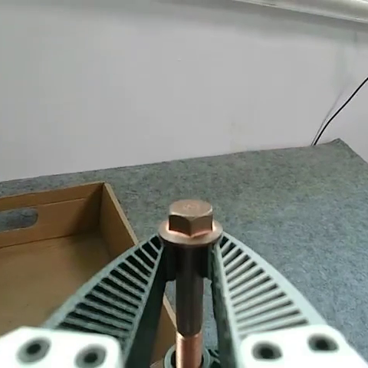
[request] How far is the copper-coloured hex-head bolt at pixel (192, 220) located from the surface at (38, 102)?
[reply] 12.9 inches
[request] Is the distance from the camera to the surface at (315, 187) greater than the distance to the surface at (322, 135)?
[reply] no
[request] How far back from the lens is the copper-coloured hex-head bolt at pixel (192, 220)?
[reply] 4.4 inches
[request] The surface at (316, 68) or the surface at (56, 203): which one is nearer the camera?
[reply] the surface at (56, 203)
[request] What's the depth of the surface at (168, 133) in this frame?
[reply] 19.3 inches
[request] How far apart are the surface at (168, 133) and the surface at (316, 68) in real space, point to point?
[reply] 10.3 inches
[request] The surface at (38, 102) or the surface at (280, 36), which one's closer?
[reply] the surface at (38, 102)
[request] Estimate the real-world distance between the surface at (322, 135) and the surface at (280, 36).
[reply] 10.3 inches
